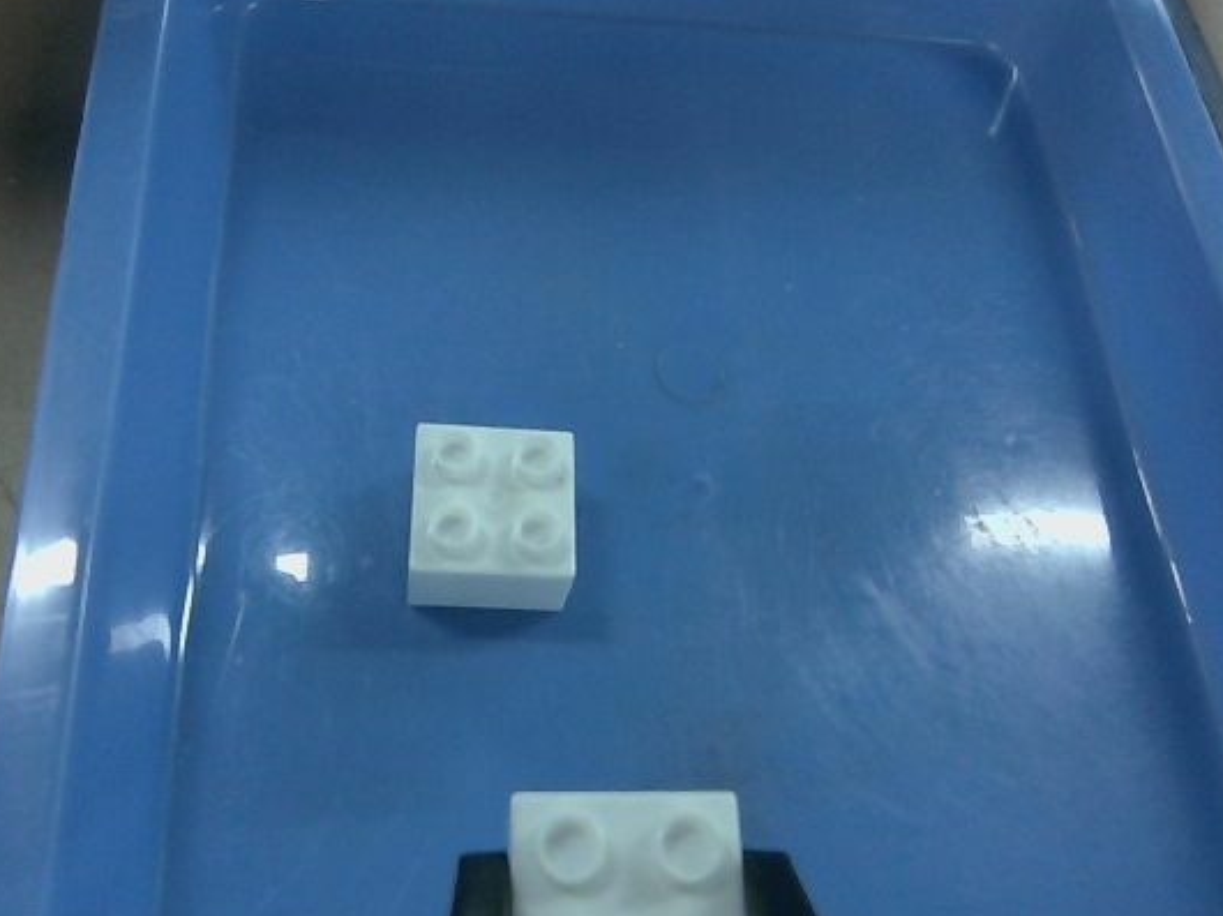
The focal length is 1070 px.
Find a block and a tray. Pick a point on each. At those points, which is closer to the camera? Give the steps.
Block: pixel (490, 487), depth ≈ 20.8 cm
Tray: pixel (875, 273), depth ≈ 26.7 cm
Depths: 20.8 < 26.7
Closer: block
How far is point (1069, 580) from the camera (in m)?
0.24
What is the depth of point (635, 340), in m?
0.25
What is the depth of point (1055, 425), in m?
0.26
